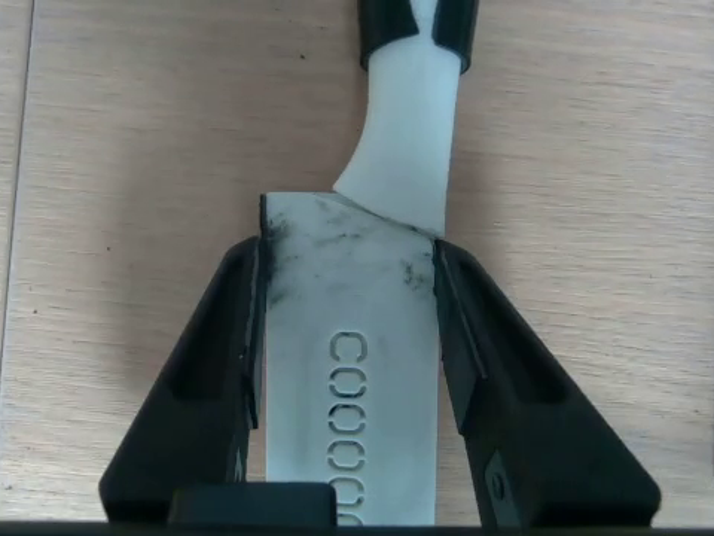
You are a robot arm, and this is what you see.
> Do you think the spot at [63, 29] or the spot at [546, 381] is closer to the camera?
spot at [546, 381]
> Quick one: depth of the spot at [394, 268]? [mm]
126
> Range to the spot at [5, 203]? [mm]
132
